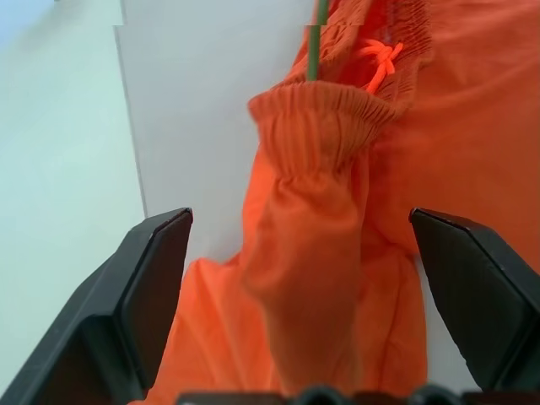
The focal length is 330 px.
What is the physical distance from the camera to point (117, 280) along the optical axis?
0.211 ft

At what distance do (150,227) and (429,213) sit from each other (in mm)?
78

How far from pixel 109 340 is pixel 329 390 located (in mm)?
40

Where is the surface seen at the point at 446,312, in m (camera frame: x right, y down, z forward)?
(0.046, 0.028, 0.086)

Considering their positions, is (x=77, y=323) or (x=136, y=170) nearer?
(x=77, y=323)

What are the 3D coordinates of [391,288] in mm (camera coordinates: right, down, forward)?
(61, 43, 167)

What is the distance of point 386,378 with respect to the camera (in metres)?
0.154

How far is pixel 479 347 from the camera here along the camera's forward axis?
73 mm

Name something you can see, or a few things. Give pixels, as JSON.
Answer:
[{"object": "gathered waistband", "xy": [325, 110]}]

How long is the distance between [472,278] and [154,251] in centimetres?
7.2

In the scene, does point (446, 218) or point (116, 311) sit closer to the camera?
point (116, 311)

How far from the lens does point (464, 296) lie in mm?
78

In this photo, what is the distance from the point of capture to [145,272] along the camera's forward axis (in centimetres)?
6.8

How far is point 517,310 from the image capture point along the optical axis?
0.062 meters

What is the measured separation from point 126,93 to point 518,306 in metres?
0.442

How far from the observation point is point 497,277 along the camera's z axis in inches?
2.62

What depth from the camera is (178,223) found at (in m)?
0.089
